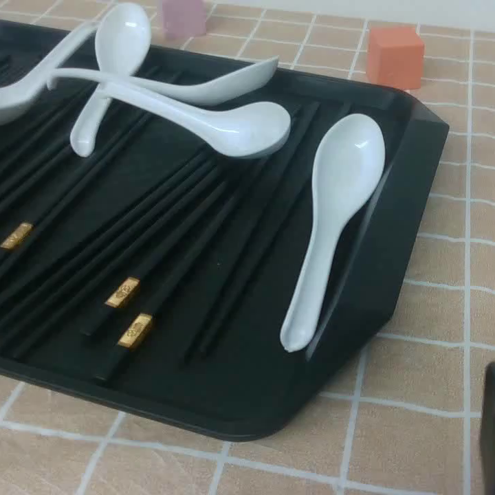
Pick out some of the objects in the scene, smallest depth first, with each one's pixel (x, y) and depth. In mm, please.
black chopstick: [254, 208]; 360 mm
black chopstick: [280, 206]; 363 mm
white spoon: [350, 157]; 372 mm
white spoon: [259, 128]; 372 mm
white spoon: [230, 86]; 443 mm
orange block: [395, 55]; 466 mm
white spoon: [122, 42]; 471 mm

